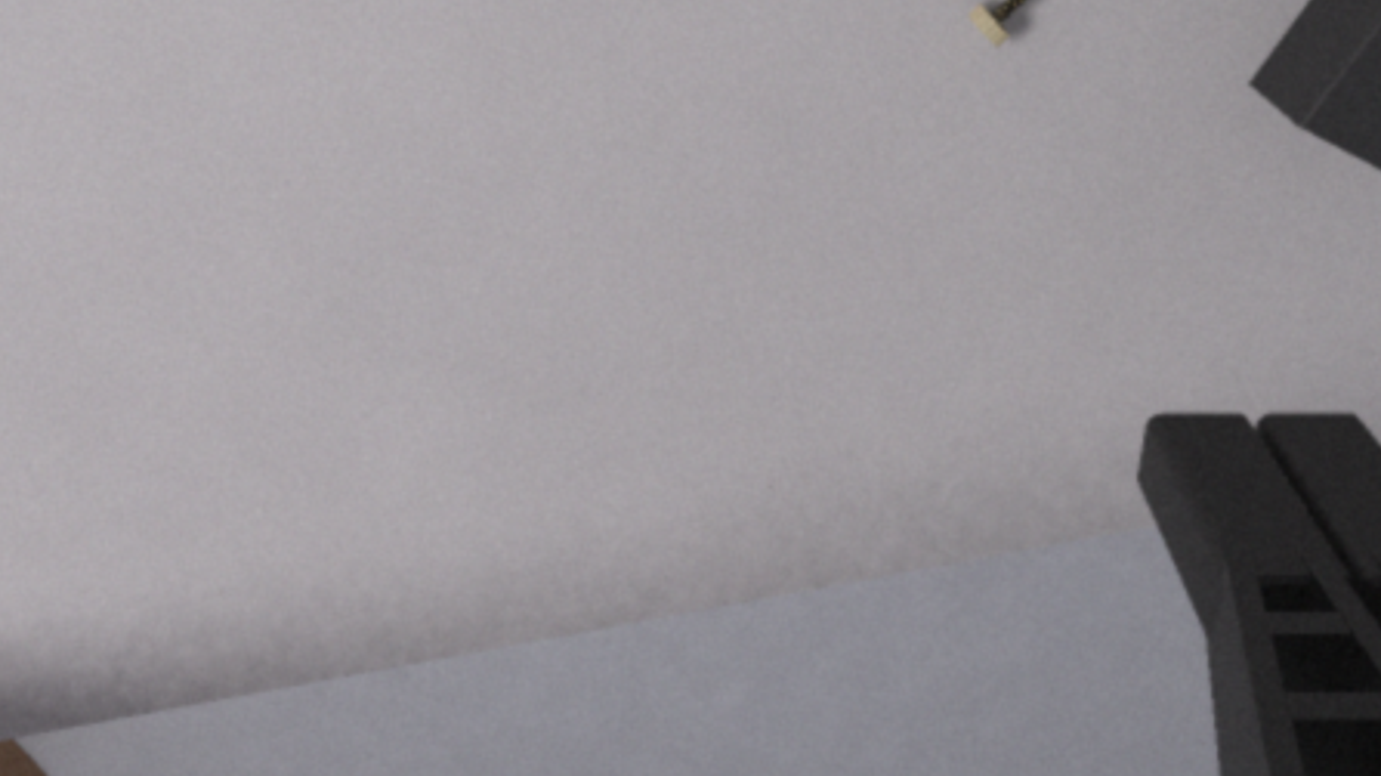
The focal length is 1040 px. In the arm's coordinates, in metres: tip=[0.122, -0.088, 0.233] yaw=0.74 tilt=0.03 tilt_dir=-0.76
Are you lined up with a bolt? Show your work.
Bolt: pixel (1014, 1)
Going straight down, the gripper lands at: (1000, 34)
Gap right in the image ≈ 0.003 m
Gap up in the image ≈ 0.007 m
Image right, in the arm's axes = (cos(yaw), sin(yaw)) = (cos(0.74), sin(0.74)) = (0.738, 0.674)
Image up, in the arm's axes = (-sin(yaw), cos(yaw)) = (-0.674, 0.738)
Move = gap right × image right + gap up × image up = 0.003 × (0.738, 0.674) + 0.007 × (-0.674, 0.738) = (-0.003, 0.007) m
Goal = tip + move = (0.122, -0.088) + (-0.003, 0.007) = (0.119, -0.081) m
Length of the move = √((-0.003)² + 0.007²) = 0.008 m
Lined up (within 0.02 m)? 0.008 < 0.02, so yes
